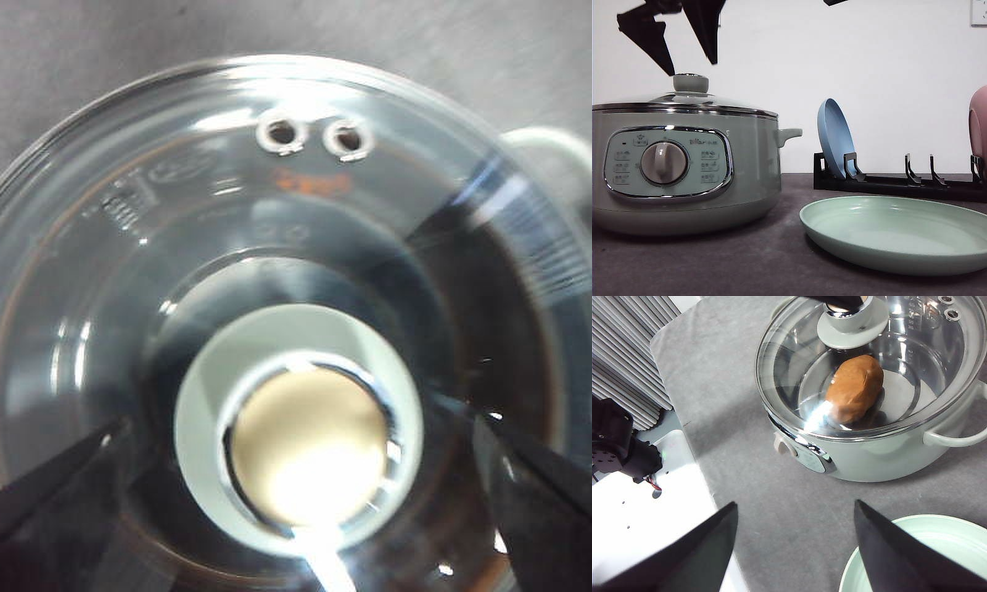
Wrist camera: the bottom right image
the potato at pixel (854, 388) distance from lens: 32.0 centimetres
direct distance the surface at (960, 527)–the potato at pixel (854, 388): 18.7 centimetres
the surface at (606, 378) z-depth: 138.3 centimetres
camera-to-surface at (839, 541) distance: 35.1 centimetres
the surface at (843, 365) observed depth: 34.3 centimetres
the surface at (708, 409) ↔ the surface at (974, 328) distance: 42.6 centimetres
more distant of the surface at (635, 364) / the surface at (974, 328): the surface at (635, 364)
